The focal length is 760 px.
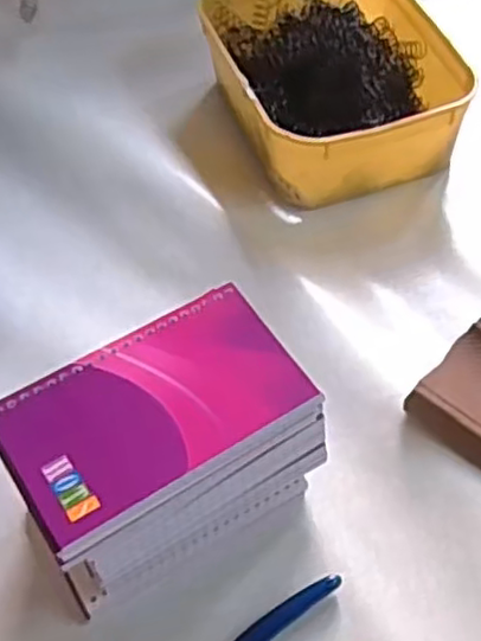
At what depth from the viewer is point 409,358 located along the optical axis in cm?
47.0

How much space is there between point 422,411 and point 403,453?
1.04 inches

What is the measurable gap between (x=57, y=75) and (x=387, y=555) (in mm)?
476

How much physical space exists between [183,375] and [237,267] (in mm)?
167

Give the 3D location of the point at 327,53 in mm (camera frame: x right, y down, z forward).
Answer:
(65, -190, 564)

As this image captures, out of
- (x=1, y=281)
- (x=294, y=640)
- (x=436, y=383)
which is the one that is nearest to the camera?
(x=294, y=640)

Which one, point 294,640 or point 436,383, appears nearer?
point 294,640

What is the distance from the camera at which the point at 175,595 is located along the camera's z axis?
1.272 feet

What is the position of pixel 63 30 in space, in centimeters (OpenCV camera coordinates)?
(-14.6, -24.5, 70.4)

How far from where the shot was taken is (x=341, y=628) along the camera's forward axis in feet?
1.24

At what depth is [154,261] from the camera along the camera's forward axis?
1.769 ft

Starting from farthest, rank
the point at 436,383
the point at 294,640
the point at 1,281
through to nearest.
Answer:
the point at 1,281, the point at 436,383, the point at 294,640

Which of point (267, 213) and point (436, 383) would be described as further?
point (267, 213)

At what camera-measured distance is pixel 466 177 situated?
58.0 cm

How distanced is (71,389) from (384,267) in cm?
25.4

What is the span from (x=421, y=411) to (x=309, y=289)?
0.12 meters

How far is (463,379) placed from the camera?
0.43 metres

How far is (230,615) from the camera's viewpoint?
0.39 metres

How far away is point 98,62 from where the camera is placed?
66.7 centimetres

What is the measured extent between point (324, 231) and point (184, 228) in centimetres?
9.8

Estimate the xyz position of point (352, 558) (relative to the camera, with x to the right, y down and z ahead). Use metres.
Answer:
(0.061, 0.129, 0.399)

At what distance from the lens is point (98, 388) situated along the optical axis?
1.181 ft

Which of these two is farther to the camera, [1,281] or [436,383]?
[1,281]
